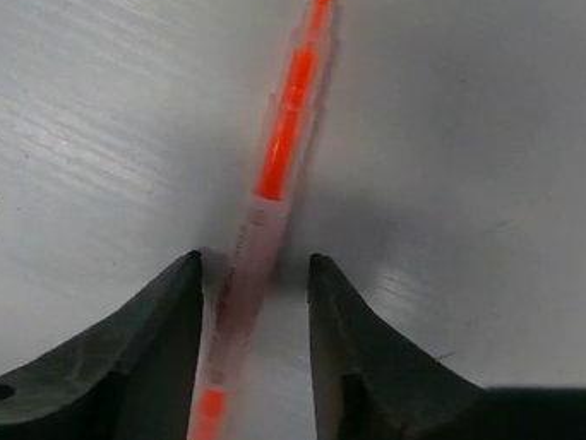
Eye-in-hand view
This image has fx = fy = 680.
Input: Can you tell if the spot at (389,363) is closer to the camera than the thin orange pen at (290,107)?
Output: yes
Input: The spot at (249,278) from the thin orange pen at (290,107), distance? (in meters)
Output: 0.040m
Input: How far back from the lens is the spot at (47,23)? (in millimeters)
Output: 127mm
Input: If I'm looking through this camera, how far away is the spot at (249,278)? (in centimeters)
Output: 14.9cm
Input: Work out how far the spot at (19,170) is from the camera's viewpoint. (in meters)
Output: 0.139m
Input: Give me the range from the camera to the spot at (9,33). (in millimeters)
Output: 128mm
